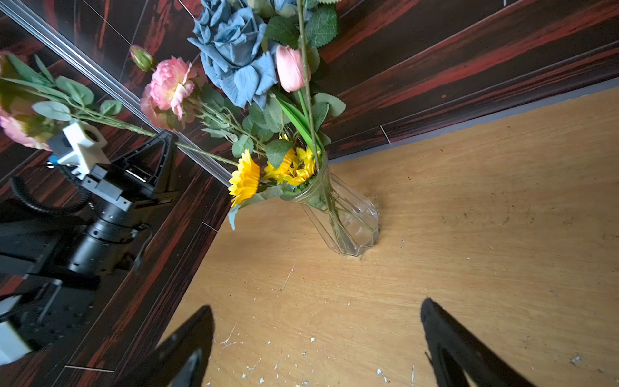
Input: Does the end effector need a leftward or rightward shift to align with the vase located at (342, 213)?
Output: right
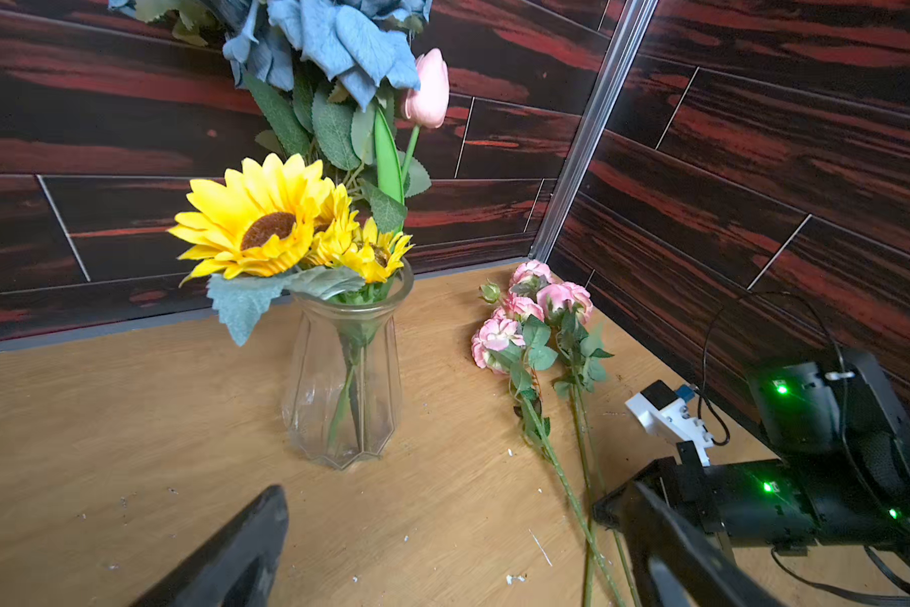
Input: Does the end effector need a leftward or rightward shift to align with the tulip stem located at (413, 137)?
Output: left
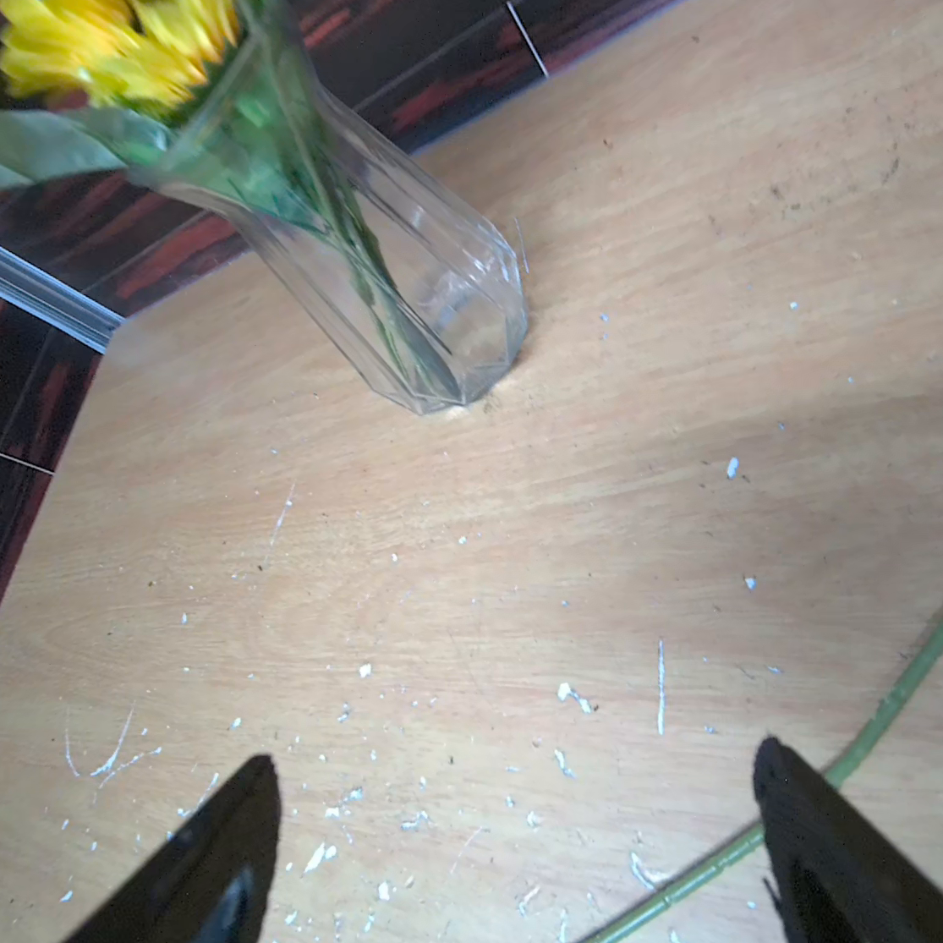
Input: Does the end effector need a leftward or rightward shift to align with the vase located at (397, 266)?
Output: left
